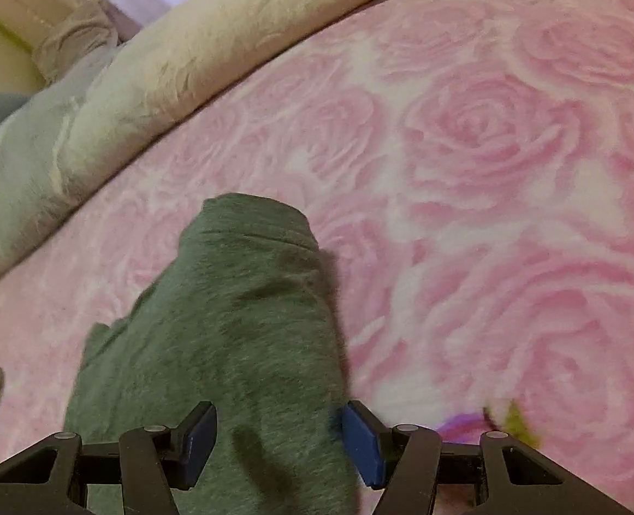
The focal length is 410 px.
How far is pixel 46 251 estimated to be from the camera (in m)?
0.633

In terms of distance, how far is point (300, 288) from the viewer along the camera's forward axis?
0.167 metres

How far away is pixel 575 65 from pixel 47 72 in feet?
6.036

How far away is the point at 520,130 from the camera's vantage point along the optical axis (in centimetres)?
17.2

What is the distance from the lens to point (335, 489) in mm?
116

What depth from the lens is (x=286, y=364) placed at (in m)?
0.153

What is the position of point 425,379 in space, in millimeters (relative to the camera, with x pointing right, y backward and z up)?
(38, -134, -41)

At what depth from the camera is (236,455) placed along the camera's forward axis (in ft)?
0.429

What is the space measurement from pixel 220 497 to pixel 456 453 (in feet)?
0.296

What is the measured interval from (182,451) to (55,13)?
6.224ft

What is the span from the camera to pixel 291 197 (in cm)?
25.0

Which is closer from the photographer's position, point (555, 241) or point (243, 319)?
point (555, 241)

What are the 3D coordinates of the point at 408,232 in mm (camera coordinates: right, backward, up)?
(40, -178, 12)

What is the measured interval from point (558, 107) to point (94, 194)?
64.5 centimetres

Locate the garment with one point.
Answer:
[232,316]

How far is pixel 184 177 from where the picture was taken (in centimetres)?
38.2

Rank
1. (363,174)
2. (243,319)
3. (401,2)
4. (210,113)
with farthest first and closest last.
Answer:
(210,113)
(401,2)
(363,174)
(243,319)

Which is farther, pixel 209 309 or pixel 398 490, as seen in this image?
pixel 209 309
